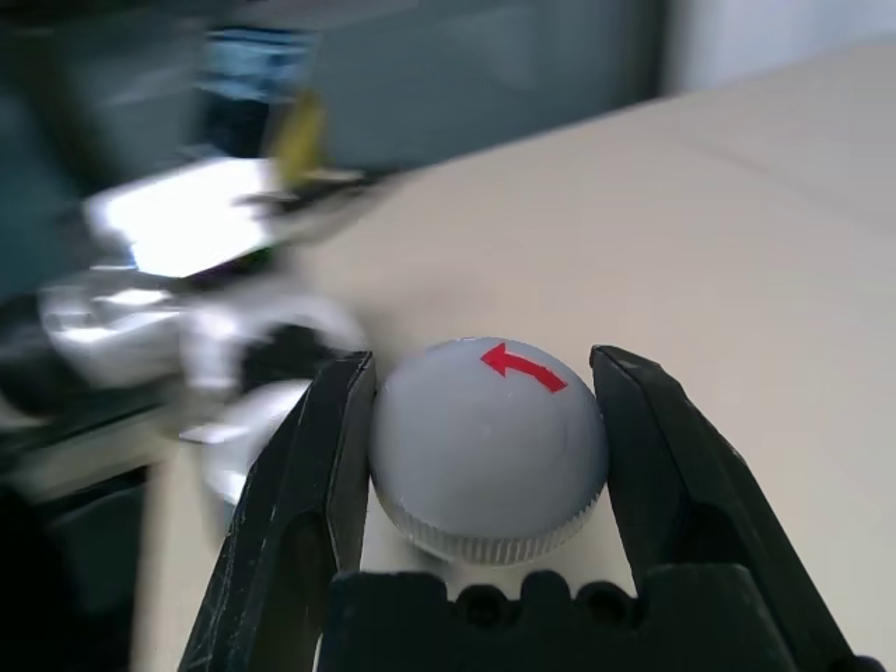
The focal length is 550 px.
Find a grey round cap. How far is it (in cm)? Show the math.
Location: (490, 441)
Endpoints: (371, 451), (606, 451)
Size in the image = 606 - 371 = 235 px
Actual size: about 4.7 cm
Distance = focal length * actual size / size in the image = 550 * 4.7 / 235 = 11.0 cm
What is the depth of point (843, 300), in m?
0.390
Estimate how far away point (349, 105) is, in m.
1.184
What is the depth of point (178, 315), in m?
0.236
